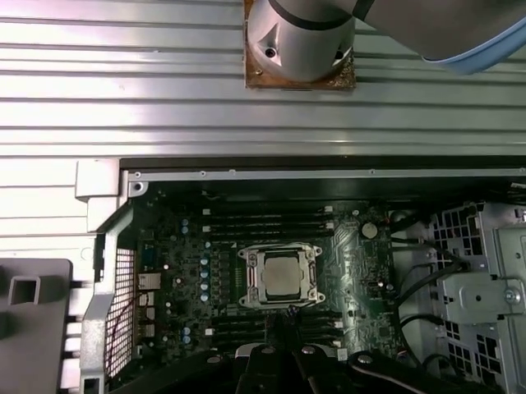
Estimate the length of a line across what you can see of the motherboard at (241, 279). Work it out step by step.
Actual size ≈ 30.6 cm
Edges: (136, 281), (392, 277)
Apparent size = √((392 − 136)² + (281 − 277)²) = 256 px
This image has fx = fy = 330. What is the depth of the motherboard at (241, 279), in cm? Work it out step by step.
Distance = focal length × actual size / apparent size = 330 × 30.6 / 256 = 39.4 cm
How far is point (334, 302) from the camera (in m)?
0.396
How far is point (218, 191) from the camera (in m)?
0.360
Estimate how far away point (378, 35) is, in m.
0.498
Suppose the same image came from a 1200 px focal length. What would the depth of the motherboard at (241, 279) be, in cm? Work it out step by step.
Distance = focal length × actual size / apparent size = 1200 × 30.6 / 256 = 143.4 cm
